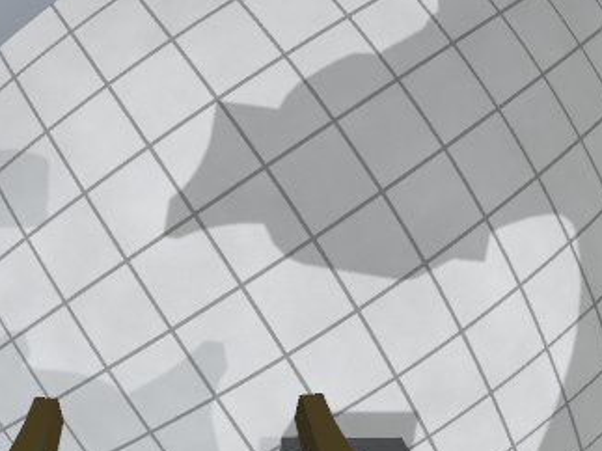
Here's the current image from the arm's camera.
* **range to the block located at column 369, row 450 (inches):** 7
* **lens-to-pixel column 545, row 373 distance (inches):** 8
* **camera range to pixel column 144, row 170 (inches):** 7
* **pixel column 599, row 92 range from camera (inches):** 8
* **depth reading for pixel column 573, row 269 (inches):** 8
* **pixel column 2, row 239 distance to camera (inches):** 7
